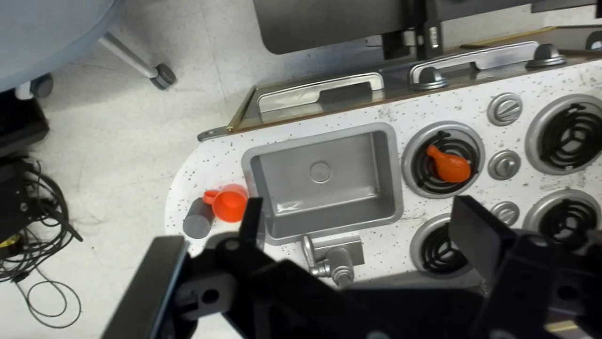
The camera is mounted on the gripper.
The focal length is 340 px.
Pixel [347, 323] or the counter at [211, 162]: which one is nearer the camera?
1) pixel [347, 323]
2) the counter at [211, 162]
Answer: 1) pixel [347, 323]
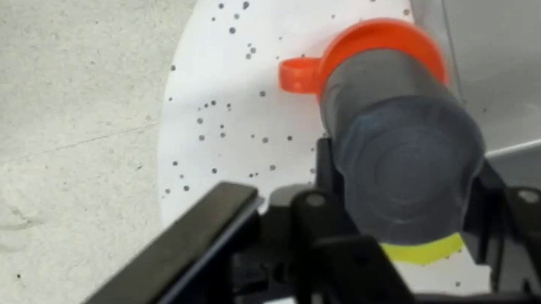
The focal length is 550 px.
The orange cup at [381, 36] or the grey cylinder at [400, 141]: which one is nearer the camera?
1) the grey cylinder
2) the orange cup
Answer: 1) the grey cylinder
